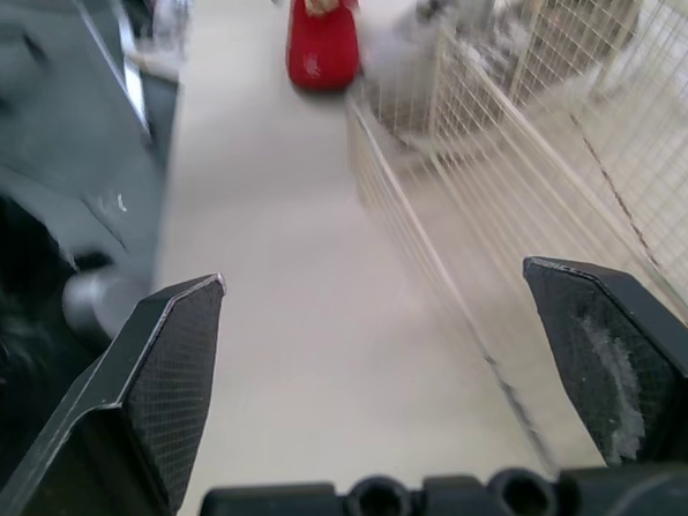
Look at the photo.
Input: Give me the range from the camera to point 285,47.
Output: ~510 mm.
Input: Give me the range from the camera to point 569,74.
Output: ~384 mm.
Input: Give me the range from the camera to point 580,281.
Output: ~80 mm.
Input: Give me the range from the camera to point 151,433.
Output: ~65 mm.
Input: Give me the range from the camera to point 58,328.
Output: ~434 mm.
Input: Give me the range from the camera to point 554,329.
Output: ~91 mm.
